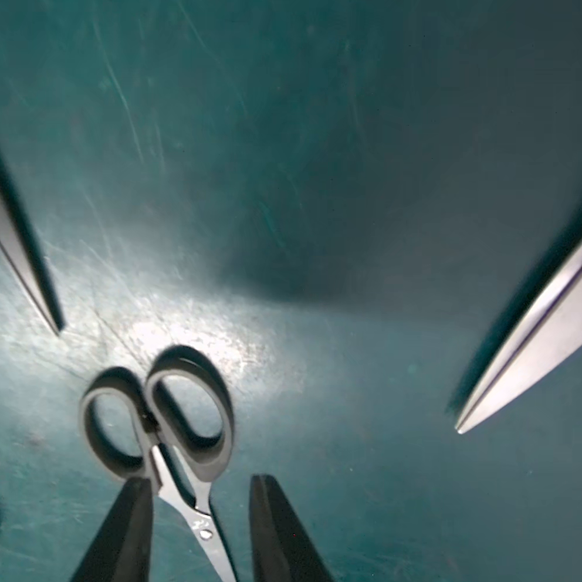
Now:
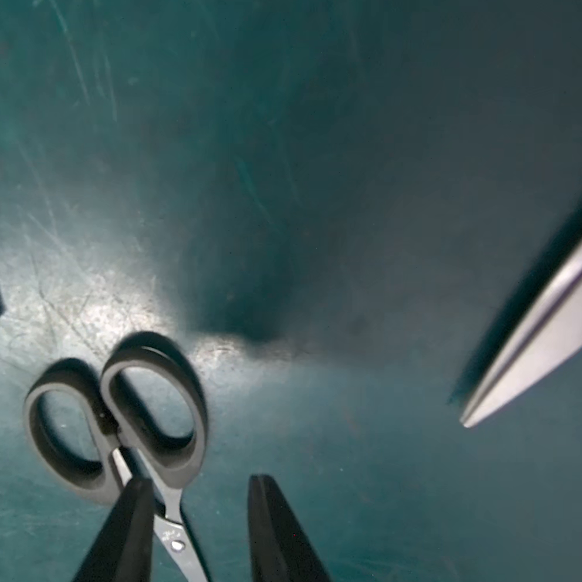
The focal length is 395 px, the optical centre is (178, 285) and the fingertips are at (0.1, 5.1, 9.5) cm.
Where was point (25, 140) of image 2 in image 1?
[90, 189]
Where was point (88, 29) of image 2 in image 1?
[144, 105]
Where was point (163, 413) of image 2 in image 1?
[195, 416]
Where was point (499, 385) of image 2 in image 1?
[487, 398]
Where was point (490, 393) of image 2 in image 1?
[479, 405]
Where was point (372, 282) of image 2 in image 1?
[375, 306]
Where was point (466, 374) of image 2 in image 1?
[459, 386]
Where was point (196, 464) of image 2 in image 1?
[224, 461]
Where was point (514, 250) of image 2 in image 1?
[499, 280]
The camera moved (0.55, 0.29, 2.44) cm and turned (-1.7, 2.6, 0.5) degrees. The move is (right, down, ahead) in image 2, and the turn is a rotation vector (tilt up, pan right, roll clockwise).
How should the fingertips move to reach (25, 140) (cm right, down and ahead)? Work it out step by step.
Same point in image 1: (90, 189)
Lens distortion: small
Without the rotation = (90, 189) rotated by (1.7, -2.6, -0.5) degrees = (69, 176)
Disparity in x = 69 - 25 = 44 px
Pixels from centre = 69 - 178 = -109 px
Depth = (focal length · move right - pixels from centre · move ahead) / disparity = (395 · 0.55 - (-109) · 2.44) / 44 = (217.25 - (-265.96)) / 44 = 483.21 / 44 = 11.0 cm
Right of the camera ≈ -4.3 cm
Down from the camera ≈ -3.8 cm
From the fingertips = (right, down, depth) - fingertips = (-4.3, -3.8, 11.0) - (0.1, 5.1, 9.5) = (-4.4, -8.9, 1.5) cm
Between the fingers? no
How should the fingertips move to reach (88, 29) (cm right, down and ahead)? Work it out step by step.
Same point in image 1: (144, 105)
Lens distortion: small
Without the rotation = (144, 105) rotated by (1.7, -2.6, -0.5) degrees = (124, 90)
Disparity in y = 90 - 29 = 61 px
Pixels from centre = 90 - 285 = -195 px
Depth = (focal length · move down - pixels from centre · move ahead) / disparity = (395 · 0.29 - (-195) · 2.44) / 61 = (114.55 - (-475.8)) / 61 = 590.35 / 61 = 9.7 cm
Right of the camera ≈ -2.2 cm
Down from the camera ≈ -5.9 cm
From the fingertips = (right, down, depth) - fingertips = (-2.2, -5.9, 9.7) - (0.1, 5.1, 9.5) = (-2.3, -11.0, 0.2) cm
Between the fingers? no
